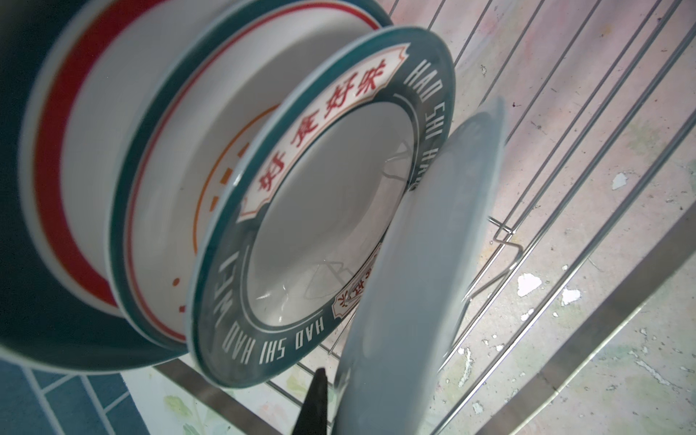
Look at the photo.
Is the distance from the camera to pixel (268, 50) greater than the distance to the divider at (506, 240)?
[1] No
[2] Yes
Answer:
1
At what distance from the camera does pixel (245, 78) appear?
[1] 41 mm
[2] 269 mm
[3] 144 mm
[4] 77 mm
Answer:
4
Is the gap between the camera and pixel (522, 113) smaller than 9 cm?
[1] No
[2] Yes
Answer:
1
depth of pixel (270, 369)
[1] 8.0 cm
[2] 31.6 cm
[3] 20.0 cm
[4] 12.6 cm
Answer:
4
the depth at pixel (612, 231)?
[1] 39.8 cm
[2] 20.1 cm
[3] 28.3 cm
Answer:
2
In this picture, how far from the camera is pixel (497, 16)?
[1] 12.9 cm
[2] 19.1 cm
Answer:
2
